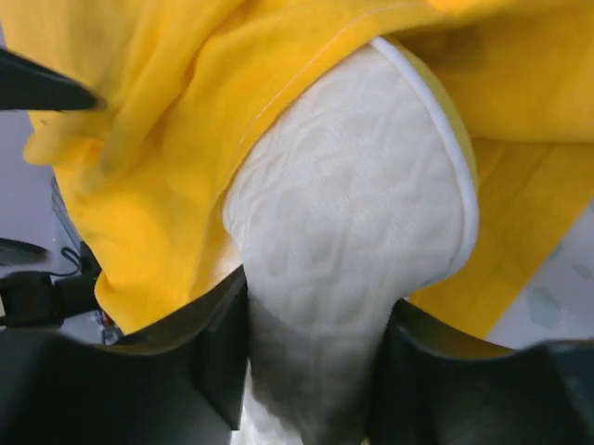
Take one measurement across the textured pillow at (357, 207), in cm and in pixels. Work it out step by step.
Real size ≈ 10.2 cm
Edge pixels: (252, 386), (428, 88)
Size in the image = √((428 − 252)² + (386 − 88)²) = 346 px
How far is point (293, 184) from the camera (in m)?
0.10
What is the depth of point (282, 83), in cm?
11.4
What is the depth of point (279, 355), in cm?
10.4
